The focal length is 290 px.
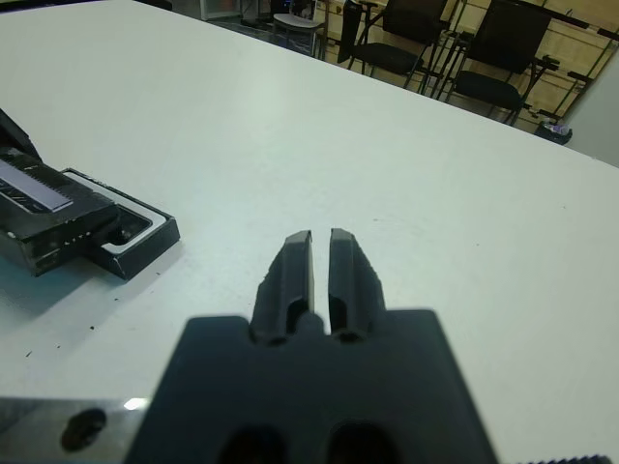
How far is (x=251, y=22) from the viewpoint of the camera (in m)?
3.238

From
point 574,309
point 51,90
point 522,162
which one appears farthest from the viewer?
point 522,162

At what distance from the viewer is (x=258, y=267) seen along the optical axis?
0.707 ft

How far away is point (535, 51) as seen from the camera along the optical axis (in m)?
1.802

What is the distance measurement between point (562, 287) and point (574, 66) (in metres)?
2.489

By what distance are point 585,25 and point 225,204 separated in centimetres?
262.7

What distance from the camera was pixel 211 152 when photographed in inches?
12.09

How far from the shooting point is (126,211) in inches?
7.90

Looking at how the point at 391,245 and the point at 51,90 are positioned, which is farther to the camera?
the point at 51,90

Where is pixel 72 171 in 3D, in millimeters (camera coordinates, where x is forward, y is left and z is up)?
(218, 190, 59)

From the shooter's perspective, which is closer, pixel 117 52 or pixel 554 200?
pixel 554 200

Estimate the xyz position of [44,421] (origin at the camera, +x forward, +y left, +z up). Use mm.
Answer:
(131, 132, -83)

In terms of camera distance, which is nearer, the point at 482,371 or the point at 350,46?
the point at 482,371

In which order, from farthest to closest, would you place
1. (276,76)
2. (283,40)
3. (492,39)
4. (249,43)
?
(283,40) > (492,39) > (249,43) > (276,76)

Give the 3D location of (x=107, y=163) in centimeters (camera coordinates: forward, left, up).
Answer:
(26.6, 19.7, 7.9)

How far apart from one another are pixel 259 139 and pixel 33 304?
25.7 cm

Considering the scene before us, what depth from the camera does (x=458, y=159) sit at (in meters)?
0.393

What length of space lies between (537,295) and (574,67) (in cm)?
252.0

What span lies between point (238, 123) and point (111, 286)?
253mm

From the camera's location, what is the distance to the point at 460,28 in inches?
79.58

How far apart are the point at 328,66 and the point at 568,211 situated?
482mm

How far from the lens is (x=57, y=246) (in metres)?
0.149

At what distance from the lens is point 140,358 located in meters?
0.159
